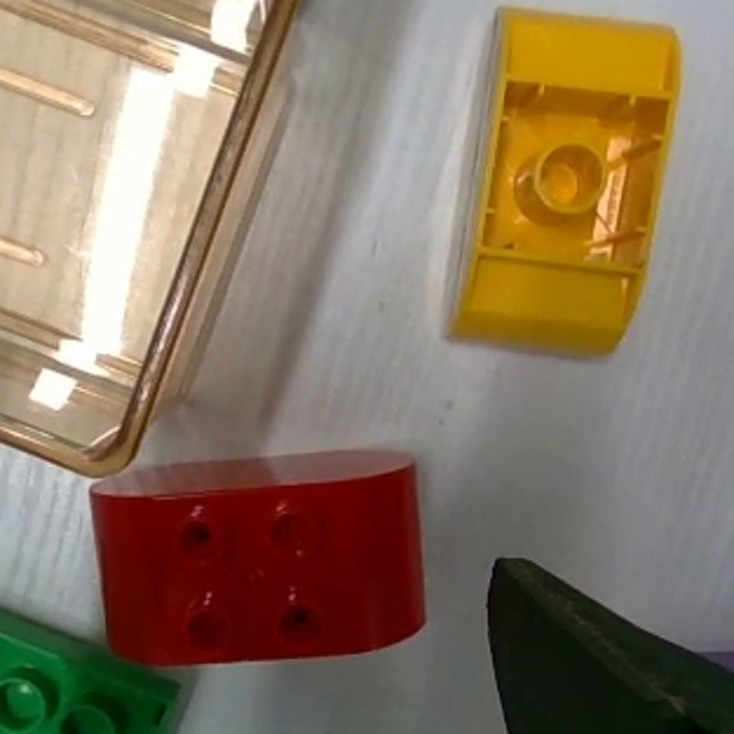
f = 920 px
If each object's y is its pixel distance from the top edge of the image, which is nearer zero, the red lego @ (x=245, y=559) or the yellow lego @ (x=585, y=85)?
the yellow lego

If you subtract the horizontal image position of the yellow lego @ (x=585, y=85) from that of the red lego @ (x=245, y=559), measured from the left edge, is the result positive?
no

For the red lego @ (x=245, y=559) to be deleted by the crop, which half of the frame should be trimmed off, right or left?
left

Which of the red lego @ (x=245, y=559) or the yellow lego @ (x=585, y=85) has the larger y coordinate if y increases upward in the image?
the yellow lego

